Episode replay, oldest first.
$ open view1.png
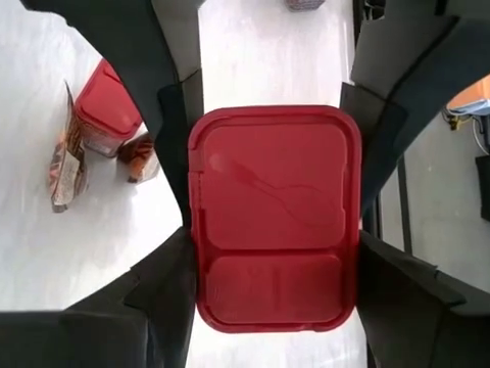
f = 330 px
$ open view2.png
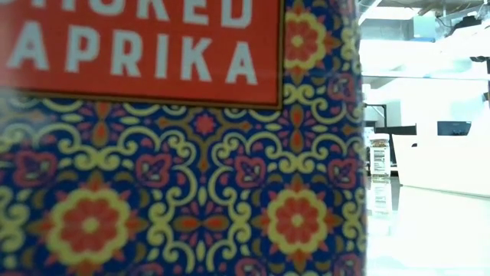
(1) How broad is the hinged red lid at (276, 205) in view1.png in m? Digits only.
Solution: 0.045
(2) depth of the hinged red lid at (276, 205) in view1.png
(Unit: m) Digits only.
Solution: 0.089
